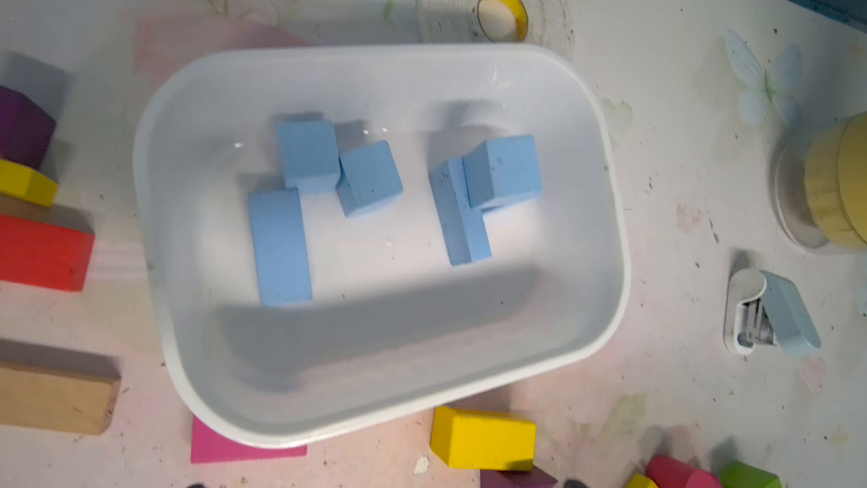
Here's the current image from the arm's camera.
**Question:** How wide should I open the fingers to get around the blue brick near x=274, y=206 (centimeters)?
**Answer:** 2.8 cm.

**Question:** What's the distance to the cube near x=370, y=185 from the camera position (centimeters)?
**Answer:** 22.0 cm.

**Question:** How long is it, the blue brick near x=274, y=206 (centimeters)?
**Answer:** 6.0 cm.

